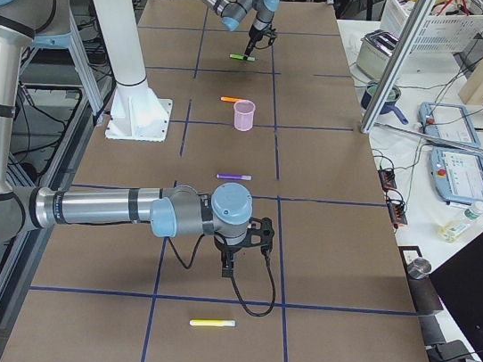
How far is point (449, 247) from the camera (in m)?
1.230
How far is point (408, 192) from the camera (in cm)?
138.2
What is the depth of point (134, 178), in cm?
129.4
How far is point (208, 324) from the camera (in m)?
0.970
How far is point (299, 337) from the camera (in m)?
0.955
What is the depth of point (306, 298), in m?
1.024
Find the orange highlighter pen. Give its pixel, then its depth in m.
(223, 98), 1.574 m
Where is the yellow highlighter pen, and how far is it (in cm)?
(219, 323), 97.2 cm
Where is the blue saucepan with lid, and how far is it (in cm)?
(389, 105), 160.5 cm
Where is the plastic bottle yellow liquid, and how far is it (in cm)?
(450, 231), 121.3 cm
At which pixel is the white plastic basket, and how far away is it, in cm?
(438, 32), 187.8 cm
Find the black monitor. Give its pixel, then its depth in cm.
(469, 281), 85.5 cm
